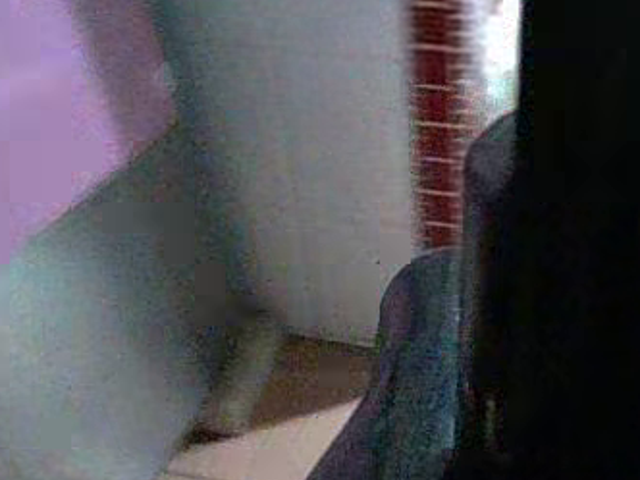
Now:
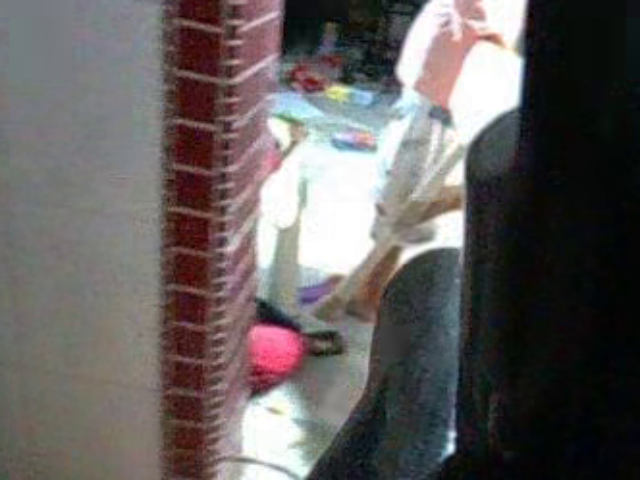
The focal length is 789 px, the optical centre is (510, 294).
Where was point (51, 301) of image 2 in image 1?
[318, 147]
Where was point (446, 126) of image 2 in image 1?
out of view
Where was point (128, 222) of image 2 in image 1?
[377, 64]
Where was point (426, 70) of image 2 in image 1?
out of view
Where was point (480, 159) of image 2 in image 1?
on the gripper
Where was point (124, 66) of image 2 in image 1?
out of view
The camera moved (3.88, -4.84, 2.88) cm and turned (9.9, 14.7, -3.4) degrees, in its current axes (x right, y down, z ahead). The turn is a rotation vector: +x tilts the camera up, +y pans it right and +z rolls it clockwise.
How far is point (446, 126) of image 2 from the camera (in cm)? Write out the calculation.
Same point in image 1: out of view, so can't triangulate
Depth ≈ 127.4 cm
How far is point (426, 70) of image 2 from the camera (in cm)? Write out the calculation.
Same point in image 1: out of view, so can't triangulate
Depth ≈ 127.3 cm
